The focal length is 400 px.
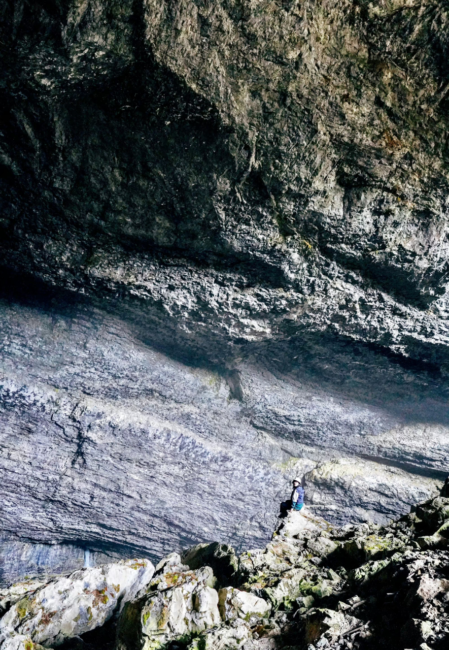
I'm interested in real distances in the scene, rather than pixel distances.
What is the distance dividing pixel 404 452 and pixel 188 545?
10167mm

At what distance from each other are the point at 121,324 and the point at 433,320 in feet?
31.0

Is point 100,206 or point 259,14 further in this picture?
point 100,206

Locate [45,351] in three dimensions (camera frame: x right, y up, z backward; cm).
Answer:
(-571, -83, -1287)

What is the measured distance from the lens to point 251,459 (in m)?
16.5

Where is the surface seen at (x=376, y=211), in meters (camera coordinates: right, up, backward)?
(3.62, 2.71, -9.63)

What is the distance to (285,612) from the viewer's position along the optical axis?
6.02 metres

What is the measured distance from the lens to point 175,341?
13.4m

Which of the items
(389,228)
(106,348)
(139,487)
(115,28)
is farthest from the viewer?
(139,487)

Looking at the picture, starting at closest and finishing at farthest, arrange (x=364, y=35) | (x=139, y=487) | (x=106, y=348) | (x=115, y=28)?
(x=115, y=28)
(x=364, y=35)
(x=106, y=348)
(x=139, y=487)

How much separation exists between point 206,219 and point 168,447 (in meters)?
9.11

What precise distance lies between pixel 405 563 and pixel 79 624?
6.34 m

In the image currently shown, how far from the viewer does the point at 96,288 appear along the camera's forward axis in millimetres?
11016

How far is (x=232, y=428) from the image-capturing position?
16.0m

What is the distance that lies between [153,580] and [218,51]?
9817 mm

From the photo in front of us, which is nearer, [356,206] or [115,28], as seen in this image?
[115,28]

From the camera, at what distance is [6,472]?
14273 mm

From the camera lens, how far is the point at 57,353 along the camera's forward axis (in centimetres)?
1300

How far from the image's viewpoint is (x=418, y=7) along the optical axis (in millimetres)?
7699

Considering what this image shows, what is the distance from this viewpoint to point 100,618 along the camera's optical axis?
8227mm

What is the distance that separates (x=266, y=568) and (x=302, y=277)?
686 centimetres

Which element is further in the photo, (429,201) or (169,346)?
(169,346)

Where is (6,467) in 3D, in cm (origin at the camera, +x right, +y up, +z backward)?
(-767, -502, -1417)
